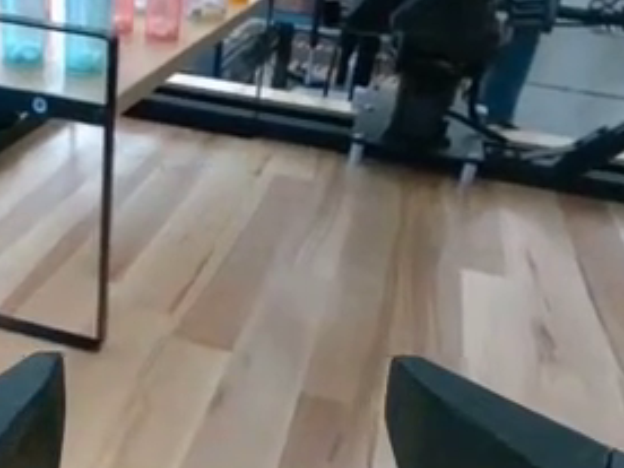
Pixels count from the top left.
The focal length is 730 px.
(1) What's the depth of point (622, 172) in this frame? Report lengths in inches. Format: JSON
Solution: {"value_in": 29.9}
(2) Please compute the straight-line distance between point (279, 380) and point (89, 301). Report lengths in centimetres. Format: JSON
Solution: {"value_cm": 13.0}
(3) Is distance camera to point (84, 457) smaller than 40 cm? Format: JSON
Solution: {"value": true}
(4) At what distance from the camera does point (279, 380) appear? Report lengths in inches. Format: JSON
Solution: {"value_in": 16.0}
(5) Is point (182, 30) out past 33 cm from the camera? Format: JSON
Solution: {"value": true}
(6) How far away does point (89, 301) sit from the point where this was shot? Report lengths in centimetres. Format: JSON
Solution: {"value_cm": 44.0}
